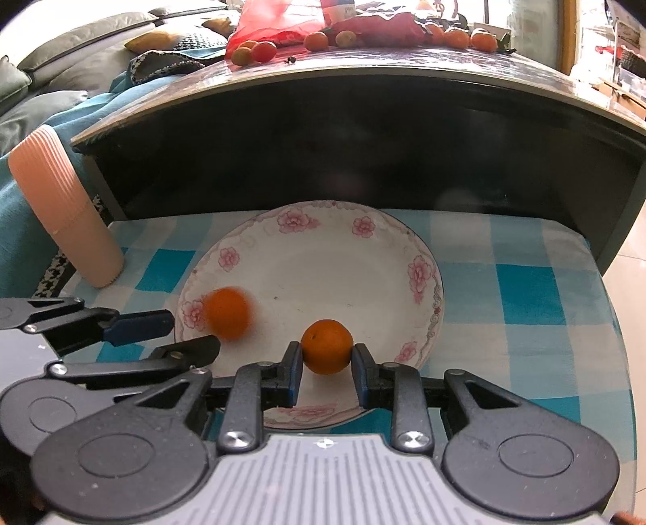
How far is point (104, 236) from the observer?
0.25 m

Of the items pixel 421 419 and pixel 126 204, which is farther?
pixel 126 204

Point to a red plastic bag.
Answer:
(274, 19)

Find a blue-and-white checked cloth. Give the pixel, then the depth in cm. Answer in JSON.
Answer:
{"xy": [525, 291], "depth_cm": 19.5}

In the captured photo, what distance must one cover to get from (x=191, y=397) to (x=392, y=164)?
0.22 meters

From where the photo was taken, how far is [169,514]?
3.3 cm

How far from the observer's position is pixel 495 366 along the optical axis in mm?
167

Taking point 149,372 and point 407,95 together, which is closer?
point 149,372

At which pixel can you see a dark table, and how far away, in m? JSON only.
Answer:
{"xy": [404, 133], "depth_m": 0.199}

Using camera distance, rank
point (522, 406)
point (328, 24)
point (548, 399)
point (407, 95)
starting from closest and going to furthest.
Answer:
point (522, 406)
point (548, 399)
point (407, 95)
point (328, 24)

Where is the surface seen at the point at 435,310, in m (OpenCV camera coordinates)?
(0.065, 0.017, 0.167)

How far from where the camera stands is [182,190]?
0.29m

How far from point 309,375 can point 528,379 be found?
14.4 cm

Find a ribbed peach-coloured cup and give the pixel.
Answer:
(64, 210)

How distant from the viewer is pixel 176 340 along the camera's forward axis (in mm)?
179

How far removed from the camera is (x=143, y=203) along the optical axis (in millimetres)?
320

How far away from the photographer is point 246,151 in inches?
9.35

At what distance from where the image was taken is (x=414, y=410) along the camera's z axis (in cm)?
7.0

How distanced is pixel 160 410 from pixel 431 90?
22.0 cm

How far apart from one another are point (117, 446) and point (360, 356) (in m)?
0.10

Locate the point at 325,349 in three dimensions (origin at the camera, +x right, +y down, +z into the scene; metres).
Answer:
(0.000, 0.031, 0.135)
